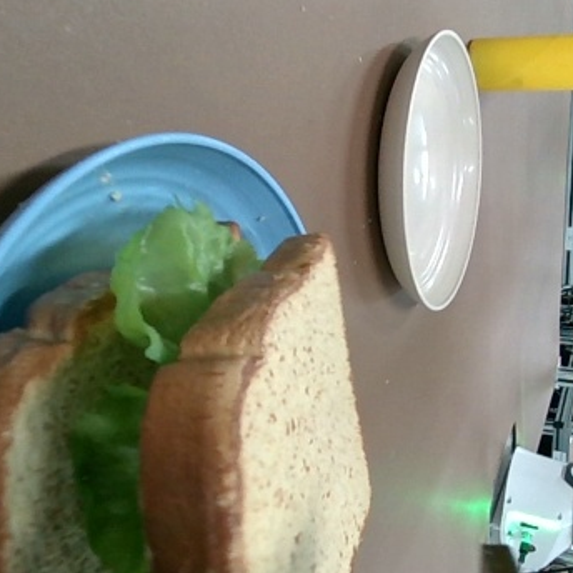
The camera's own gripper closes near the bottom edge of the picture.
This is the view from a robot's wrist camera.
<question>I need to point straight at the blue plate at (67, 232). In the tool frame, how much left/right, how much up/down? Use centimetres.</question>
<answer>left by 8.0 centimetres, up by 8.7 centimetres</answer>
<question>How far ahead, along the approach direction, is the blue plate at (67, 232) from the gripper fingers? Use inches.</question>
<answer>1.1 inches</answer>
